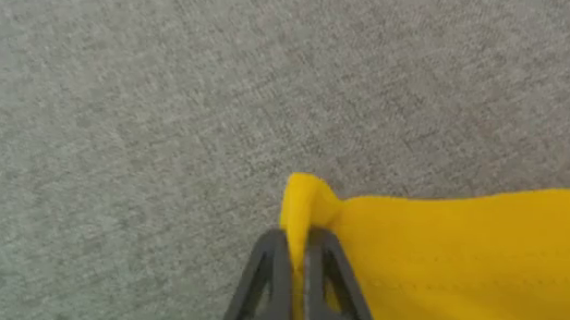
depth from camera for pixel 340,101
12.7 cm
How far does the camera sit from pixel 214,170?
12.1 cm
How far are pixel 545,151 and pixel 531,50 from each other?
2.9 cm
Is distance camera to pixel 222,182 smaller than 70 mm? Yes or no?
no
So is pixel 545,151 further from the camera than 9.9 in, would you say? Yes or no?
no
